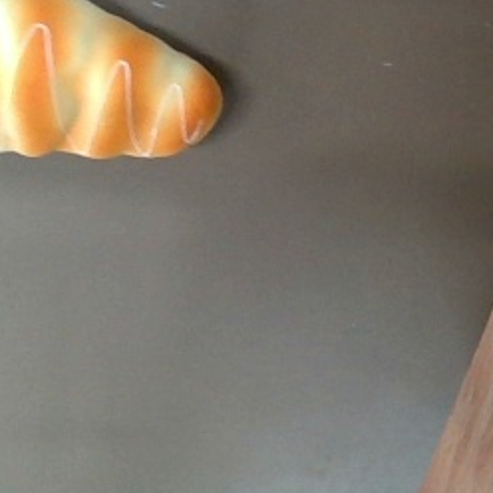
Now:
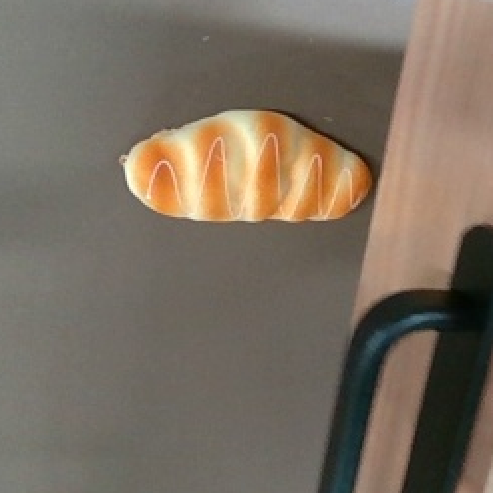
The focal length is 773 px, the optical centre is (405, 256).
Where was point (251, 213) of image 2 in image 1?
[19, 145]
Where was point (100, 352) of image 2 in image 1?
out of view
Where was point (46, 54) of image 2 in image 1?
out of view
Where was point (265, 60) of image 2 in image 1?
out of view
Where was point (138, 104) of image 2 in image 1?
out of view
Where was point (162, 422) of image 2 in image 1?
out of view
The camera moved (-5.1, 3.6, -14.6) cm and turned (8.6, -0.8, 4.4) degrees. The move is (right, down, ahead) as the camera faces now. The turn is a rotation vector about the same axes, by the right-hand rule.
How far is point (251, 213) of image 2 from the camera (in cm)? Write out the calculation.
Same point in image 1: (19, 145)
Lens distortion: small
Corrected for the turn = (19, 145) rotated by (-8.6, 0.8, -4.4) degrees = (32, 291)
Shift in x = 32 - 251 = -219 px
Pixels from centre = 32 - 405 = -373 px
Depth = (focal length · move right - pixels from centre · move ahead) / shift = (773 · (-5.1) - (-373) · (-14.6)) / (-219) = (-3942.3 - 5445.8) / (-219) = -9388.1 / (-219) = 42.9 cm
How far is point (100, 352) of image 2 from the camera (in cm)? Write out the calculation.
Same point in image 1: out of view, so can't triangulate
Estimated depth ≈ 46.1 cm
